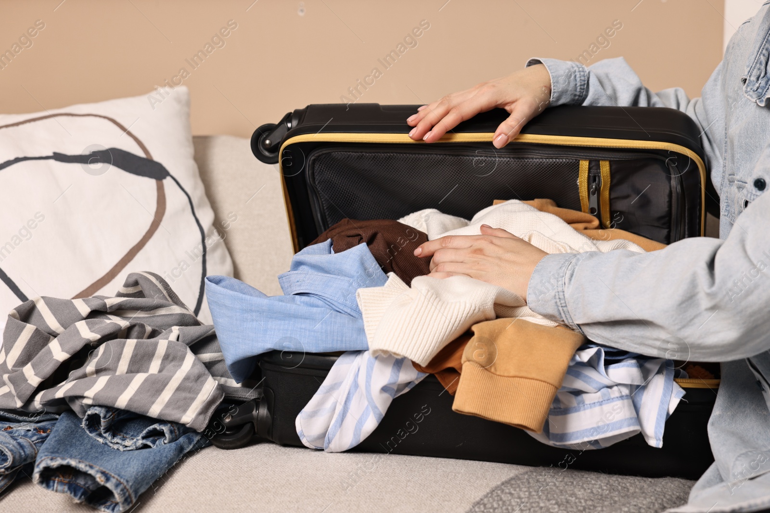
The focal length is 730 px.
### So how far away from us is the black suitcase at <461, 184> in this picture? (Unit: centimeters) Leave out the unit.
98.5

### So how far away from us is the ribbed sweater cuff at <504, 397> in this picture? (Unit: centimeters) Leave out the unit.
70.2

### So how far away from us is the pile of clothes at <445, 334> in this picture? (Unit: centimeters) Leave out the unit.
72.3

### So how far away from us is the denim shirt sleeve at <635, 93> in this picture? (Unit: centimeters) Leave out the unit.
102.9

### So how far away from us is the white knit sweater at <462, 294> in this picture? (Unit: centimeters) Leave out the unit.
76.0

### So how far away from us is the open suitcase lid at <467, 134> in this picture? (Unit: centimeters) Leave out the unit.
91.7

